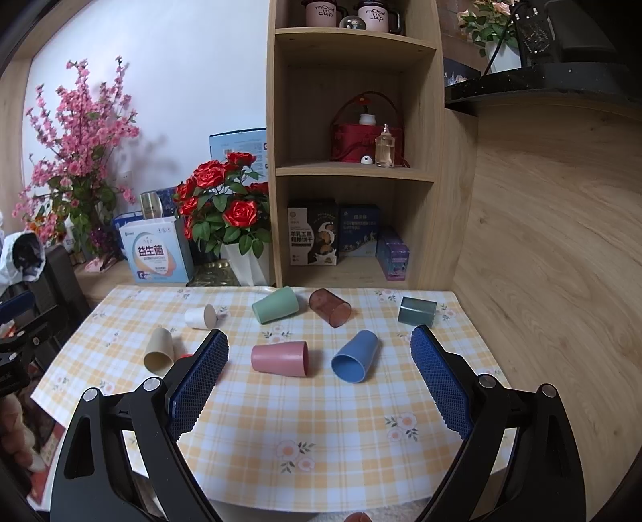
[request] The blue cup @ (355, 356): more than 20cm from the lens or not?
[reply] yes
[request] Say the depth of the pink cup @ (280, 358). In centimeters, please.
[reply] approx. 43.3cm
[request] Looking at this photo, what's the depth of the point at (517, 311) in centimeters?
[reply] approx. 40.1cm
